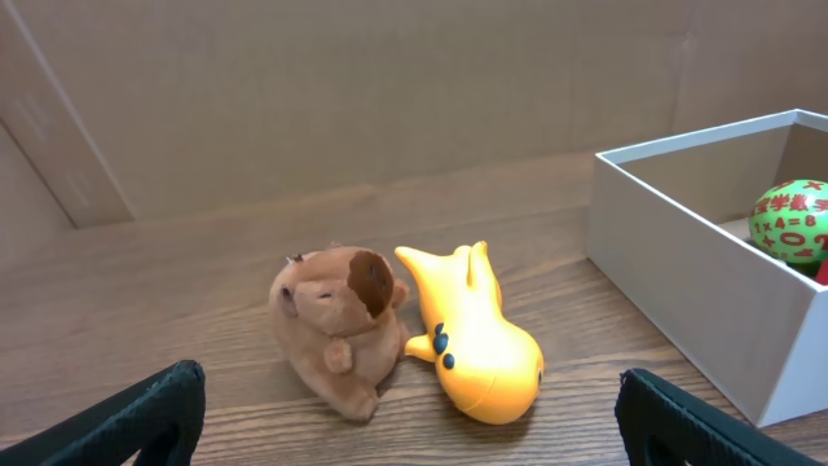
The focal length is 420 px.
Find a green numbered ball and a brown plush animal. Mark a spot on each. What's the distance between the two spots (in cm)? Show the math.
Green numbered ball: pixel (789, 215), depth ≈ 31.1 cm
Brown plush animal: pixel (338, 295), depth ≈ 24.5 cm
Gap across the image ≈ 32.9 cm
Depth gap = 31.1 - 24.5 = 6.6 cm
Straight-line distance = sqrt(gap across the image^2 + depth gap^2) = sqrt(32.9^2 + 6.6^2) = 33.6 cm
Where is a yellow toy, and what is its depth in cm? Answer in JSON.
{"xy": [481, 350], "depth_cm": 23.8}
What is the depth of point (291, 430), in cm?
27.9
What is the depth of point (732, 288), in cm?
22.6
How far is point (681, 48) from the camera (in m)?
0.54
